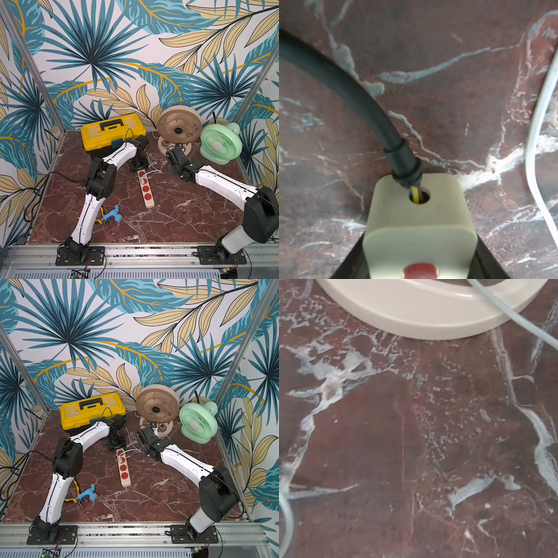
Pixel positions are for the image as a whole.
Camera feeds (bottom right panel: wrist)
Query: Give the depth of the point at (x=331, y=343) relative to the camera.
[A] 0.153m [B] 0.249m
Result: [B]
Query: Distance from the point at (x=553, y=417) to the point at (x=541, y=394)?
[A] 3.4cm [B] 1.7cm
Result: [B]
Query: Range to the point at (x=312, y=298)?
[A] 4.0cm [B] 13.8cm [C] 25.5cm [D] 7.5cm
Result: [C]
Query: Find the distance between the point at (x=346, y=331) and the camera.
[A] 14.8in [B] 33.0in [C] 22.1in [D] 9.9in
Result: [D]
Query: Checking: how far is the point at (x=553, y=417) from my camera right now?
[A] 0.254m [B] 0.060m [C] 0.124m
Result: [A]
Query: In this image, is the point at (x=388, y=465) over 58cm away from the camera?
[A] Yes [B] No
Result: [B]
